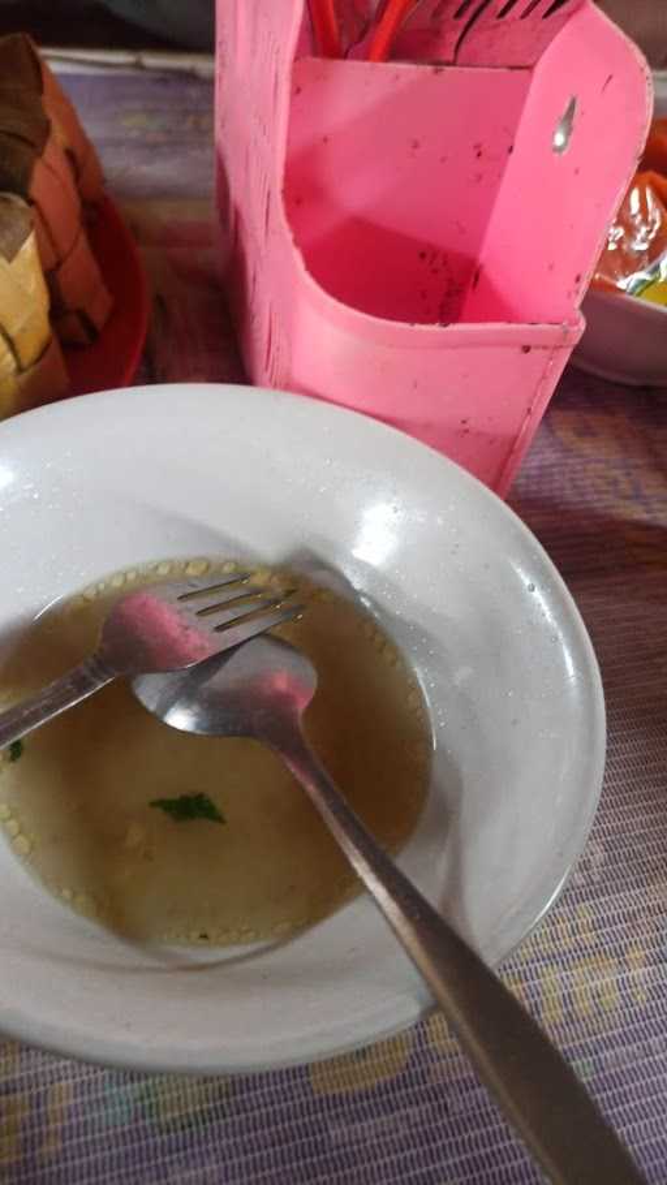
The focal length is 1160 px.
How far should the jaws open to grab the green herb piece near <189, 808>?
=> Maybe 0.8 cm.
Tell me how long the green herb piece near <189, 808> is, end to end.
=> I'd say 2.2 cm.
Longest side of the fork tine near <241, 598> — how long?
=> close to 3.4 cm
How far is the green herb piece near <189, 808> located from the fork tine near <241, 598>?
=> I get 7.3 cm.
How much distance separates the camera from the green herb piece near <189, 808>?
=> The camera is 35.1 cm from the green herb piece near <189, 808>.
